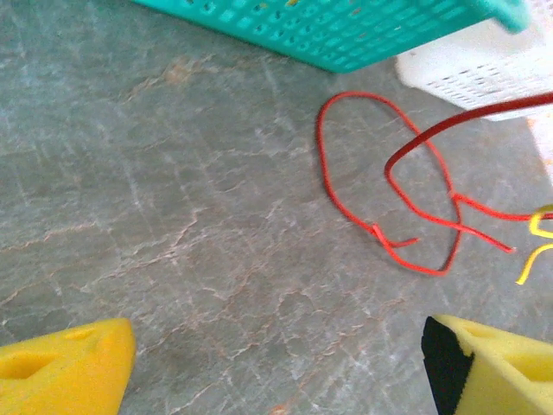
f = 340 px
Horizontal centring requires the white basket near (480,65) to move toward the left.
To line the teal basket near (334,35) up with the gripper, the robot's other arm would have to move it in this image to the left.
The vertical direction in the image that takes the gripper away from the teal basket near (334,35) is down.
